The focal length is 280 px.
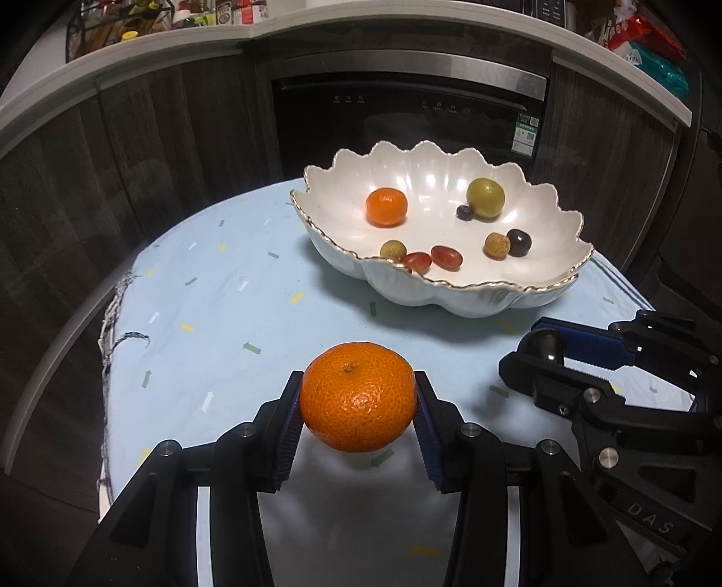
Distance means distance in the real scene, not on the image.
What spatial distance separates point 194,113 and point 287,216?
1.197ft

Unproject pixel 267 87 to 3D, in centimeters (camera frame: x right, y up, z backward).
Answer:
(-21.2, 52.8, -48.1)

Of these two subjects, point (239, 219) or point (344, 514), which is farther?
point (239, 219)

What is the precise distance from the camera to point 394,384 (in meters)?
0.097

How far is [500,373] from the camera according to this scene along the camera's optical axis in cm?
11.5

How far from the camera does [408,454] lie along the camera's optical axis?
0.477ft

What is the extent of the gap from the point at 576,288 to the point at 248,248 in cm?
35.5

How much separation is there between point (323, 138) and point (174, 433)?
0.630 m

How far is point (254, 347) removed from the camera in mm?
197

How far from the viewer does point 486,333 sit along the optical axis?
0.659ft

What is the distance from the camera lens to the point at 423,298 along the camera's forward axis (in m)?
0.173

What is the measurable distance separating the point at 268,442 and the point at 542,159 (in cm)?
59.6

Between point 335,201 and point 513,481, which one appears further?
point 335,201

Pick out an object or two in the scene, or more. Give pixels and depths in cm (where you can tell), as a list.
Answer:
- red grape [415,261]
- bowl [451,289]: 15.2 cm

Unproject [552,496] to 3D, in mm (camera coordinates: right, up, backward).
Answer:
(50, -47, -45)

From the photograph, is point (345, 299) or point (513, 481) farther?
point (345, 299)

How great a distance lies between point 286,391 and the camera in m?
0.102

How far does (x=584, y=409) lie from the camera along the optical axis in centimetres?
6.6
